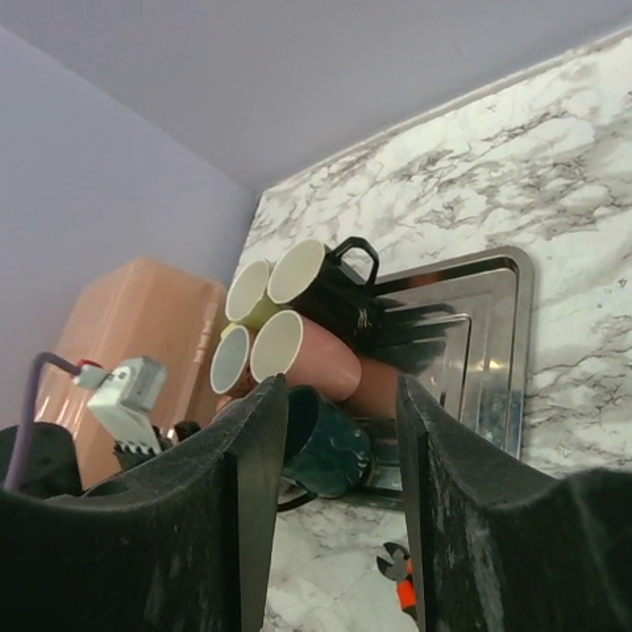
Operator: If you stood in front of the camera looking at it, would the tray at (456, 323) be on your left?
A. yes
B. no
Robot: A.
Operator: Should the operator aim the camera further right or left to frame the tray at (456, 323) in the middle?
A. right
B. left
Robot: A.
